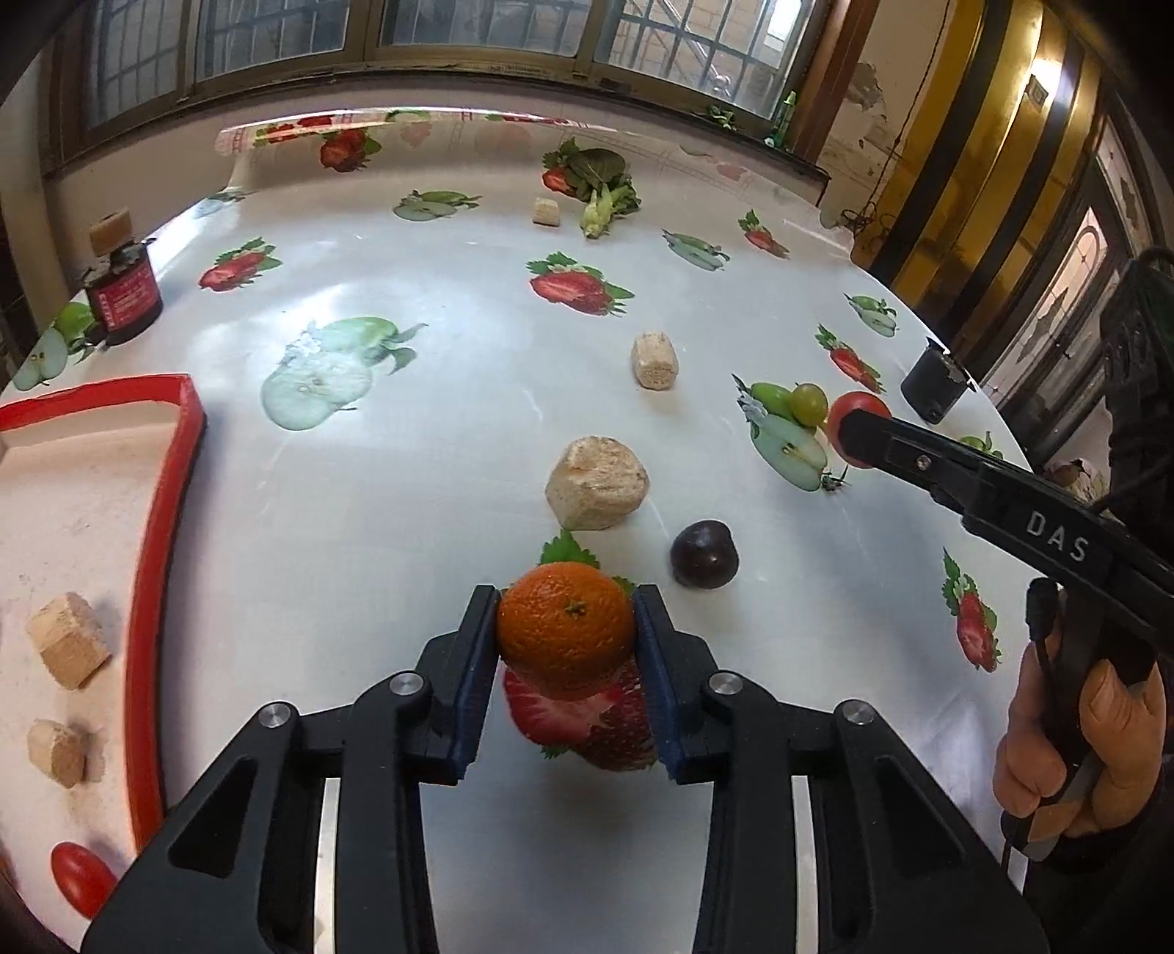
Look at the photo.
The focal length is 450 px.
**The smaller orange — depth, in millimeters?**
Around 100 millimetres.

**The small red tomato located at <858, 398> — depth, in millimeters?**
Around 158 millimetres.

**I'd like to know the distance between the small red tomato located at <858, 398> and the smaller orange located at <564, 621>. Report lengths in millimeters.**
It comes to 151 millimetres.

